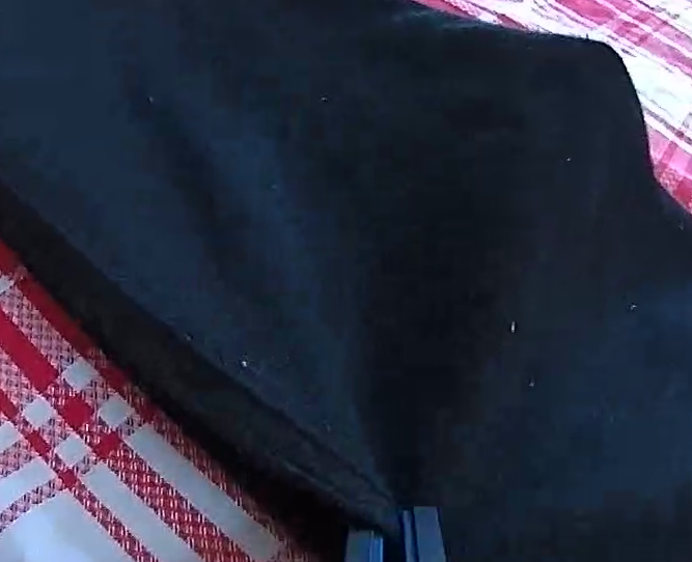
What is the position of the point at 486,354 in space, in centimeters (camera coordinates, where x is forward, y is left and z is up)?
(14.1, -3.2, -1.6)

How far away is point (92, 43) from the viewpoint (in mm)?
204

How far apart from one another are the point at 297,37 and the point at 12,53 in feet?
0.344

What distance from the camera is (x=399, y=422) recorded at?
0.133 metres

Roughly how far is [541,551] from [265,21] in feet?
0.612

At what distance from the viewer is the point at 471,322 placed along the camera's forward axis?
145 millimetres

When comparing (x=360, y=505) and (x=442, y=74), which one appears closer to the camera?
(x=360, y=505)

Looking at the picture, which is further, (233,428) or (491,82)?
(491,82)

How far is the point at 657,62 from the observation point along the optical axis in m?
0.312

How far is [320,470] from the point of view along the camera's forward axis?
0.121 metres

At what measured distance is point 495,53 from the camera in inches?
7.23

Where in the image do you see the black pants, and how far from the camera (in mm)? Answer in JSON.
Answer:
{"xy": [377, 267], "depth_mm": 157}

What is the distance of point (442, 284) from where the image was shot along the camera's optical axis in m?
0.151

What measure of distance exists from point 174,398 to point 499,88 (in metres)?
0.123

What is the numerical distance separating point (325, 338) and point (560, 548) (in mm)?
70

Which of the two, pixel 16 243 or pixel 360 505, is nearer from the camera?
pixel 360 505

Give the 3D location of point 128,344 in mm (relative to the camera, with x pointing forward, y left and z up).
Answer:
(144, 51, -14)

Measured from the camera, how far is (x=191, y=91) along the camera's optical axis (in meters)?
0.191
